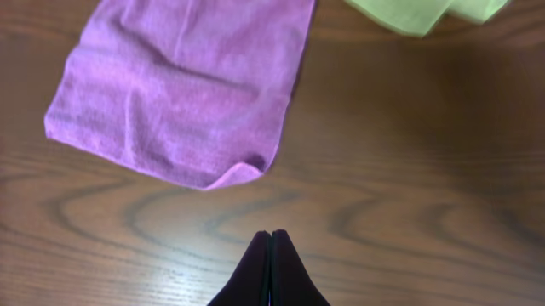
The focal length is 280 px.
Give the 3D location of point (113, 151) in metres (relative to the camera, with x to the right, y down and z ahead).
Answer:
(-0.186, 0.000, 0.327)

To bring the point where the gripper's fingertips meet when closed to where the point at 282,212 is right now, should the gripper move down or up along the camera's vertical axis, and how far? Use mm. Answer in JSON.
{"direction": "down", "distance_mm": 31}

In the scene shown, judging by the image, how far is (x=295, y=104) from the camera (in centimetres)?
31.7

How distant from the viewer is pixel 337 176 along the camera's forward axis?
299 millimetres

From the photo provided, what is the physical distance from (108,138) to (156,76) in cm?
9.5

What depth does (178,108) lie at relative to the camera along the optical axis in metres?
0.33

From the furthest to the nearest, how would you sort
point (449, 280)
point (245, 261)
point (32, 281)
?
point (32, 281) > point (449, 280) > point (245, 261)

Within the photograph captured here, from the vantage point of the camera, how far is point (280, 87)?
0.32m

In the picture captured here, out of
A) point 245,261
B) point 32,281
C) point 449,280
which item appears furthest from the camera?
point 32,281

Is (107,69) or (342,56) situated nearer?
(342,56)

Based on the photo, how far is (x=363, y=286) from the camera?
279 millimetres

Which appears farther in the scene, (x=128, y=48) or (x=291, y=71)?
(x=128, y=48)

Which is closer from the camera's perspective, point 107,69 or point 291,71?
point 291,71

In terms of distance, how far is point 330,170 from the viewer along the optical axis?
0.30 m

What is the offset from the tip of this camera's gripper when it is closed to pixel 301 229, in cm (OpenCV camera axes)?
(3.4, 4.7, 19.9)

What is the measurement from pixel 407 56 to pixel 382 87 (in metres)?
0.05

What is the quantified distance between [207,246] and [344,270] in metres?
0.15

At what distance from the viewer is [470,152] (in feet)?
0.95

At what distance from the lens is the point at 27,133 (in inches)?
13.63

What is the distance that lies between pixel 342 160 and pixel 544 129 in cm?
21.0

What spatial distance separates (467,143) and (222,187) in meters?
0.27

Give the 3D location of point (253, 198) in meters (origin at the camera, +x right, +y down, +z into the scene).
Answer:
(-0.018, 0.051, 0.304)

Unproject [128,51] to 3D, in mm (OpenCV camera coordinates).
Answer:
(-179, -127, 346)

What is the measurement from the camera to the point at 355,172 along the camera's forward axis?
11.73 inches

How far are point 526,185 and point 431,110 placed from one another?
119 mm

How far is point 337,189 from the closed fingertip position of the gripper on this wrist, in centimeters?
21.5

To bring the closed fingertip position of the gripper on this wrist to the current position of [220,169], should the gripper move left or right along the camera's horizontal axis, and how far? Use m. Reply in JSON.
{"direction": "left", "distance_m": 0.056}
